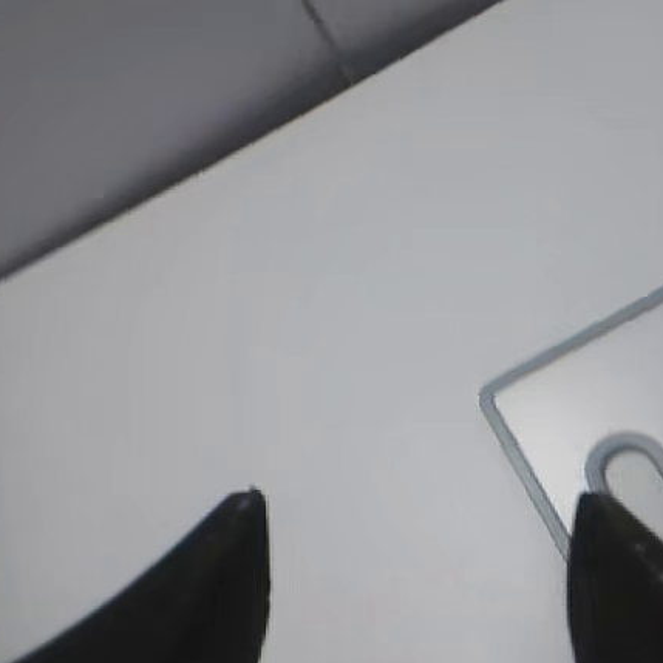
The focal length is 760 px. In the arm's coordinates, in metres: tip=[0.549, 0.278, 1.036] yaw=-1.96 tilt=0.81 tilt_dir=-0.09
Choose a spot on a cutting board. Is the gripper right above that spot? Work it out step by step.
Cutting board: pixel (555, 410)
Going straight down, the gripper lands at: (578, 639)
Offset right in the image ≈ -0.002 m
Offset up in the image ≈ 0.110 m
Image right, in the arm's axes = (cos(yaw), sin(yaw)) = (cos(-1.96), sin(-1.96)) = (-0.379, -0.925)
Image up, in the arm's axes = (-sin(yaw), cos(yaw)) = (0.925, -0.379)
Move = offset right * image right + offset up * image up = -0.002 * (-0.379, -0.925) + 0.110 * (0.925, -0.379) = (0.103, -0.040) m
New position = tip + move = (0.549, 0.278) + (0.103, -0.040) = (0.652, 0.238) m
Length of the move = sqrt(0.103^2 + (-0.040)^2) = 0.110 m
Lined up (within 0.02 m)? 0.110 >= 0.02, so no
